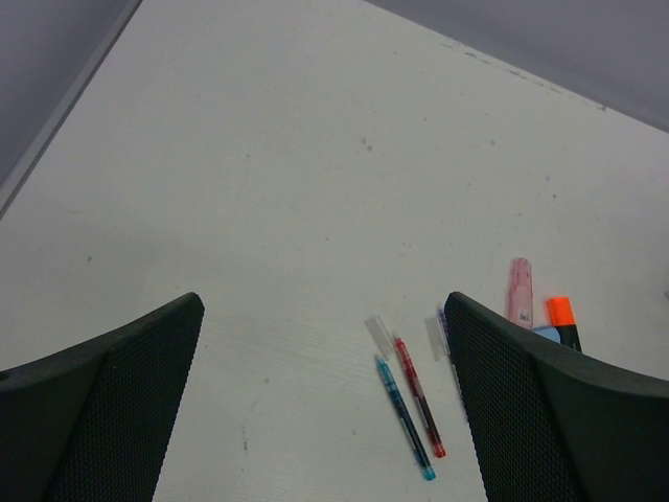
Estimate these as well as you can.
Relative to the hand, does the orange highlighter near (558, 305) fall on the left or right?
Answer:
Right, I think.
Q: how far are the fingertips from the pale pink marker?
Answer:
The fingertips are 0.373 m from the pale pink marker.
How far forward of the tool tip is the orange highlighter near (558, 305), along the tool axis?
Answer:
That'd be 0.185 m.
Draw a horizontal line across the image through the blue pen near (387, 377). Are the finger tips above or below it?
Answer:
The finger tips appear above the blue pen near (387, 377) in the image.
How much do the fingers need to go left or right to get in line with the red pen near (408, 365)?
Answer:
For the red pen near (408, 365): 0.075 m to the right.
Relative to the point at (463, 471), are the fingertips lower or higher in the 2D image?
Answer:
The fingertips are higher in the 2D image.
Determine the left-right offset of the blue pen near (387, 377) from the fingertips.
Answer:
0.053 m to the right, more or less.
